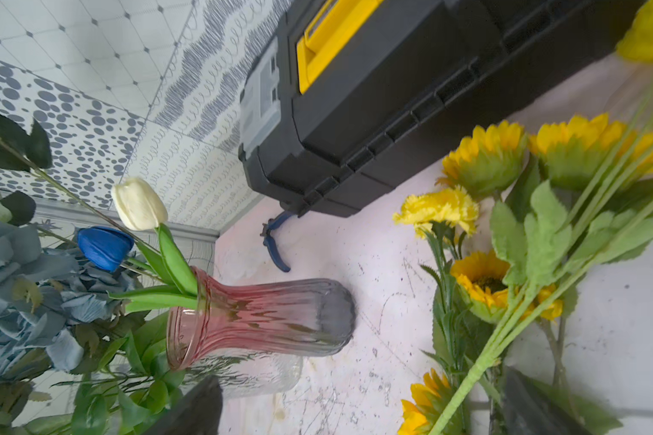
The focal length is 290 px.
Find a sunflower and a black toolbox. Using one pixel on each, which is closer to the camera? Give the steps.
Sunflower: at (483, 165), depth: about 25.8 cm
Black toolbox: at (466, 44), depth: about 22.6 cm
Depths: 22.6 < 25.8
Closer: black toolbox
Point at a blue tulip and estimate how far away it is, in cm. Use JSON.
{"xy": [103, 244], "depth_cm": 27.0}
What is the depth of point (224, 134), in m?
0.564
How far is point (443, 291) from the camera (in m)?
0.272
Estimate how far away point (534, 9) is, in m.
0.206
